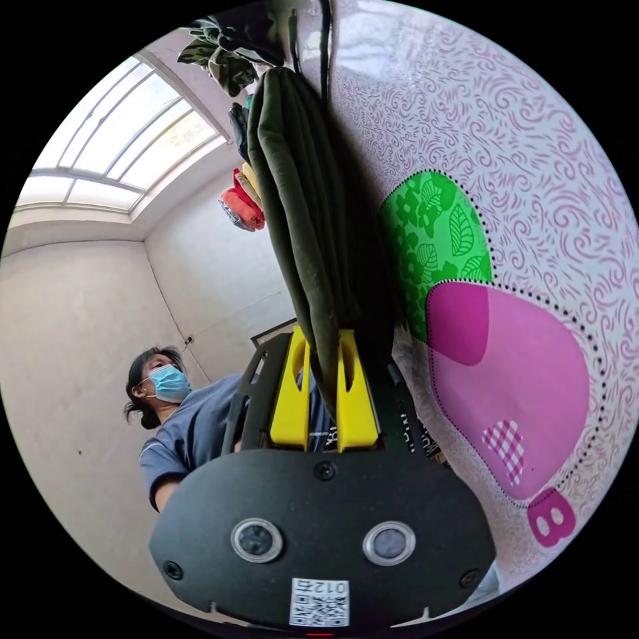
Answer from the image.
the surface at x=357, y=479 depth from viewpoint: 4.1 cm.
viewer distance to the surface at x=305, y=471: 4.3 cm.
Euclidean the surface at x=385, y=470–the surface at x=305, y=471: 2.3 cm.
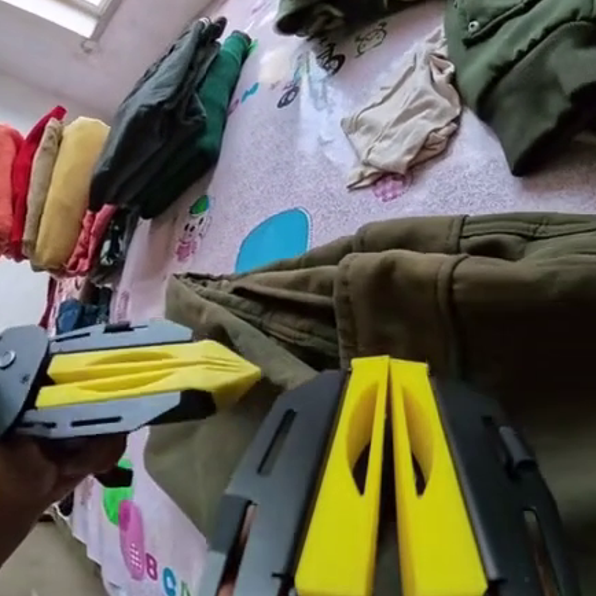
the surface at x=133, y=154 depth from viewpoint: 73.3 cm.
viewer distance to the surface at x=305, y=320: 33.3 cm.
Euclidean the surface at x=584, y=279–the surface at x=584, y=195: 13.2 cm.
